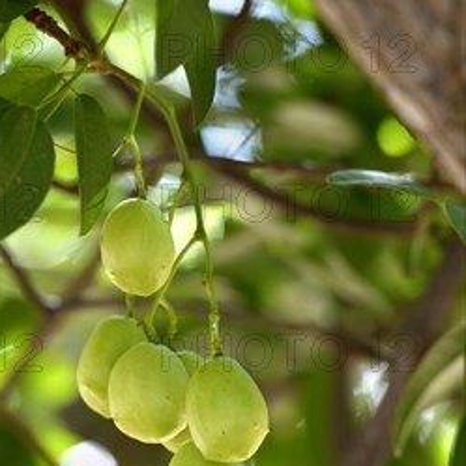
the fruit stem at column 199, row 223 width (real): 0.002 m.
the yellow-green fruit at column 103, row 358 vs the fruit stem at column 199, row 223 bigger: The fruit stem.
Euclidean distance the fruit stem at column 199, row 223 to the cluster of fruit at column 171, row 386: 0.048 m.
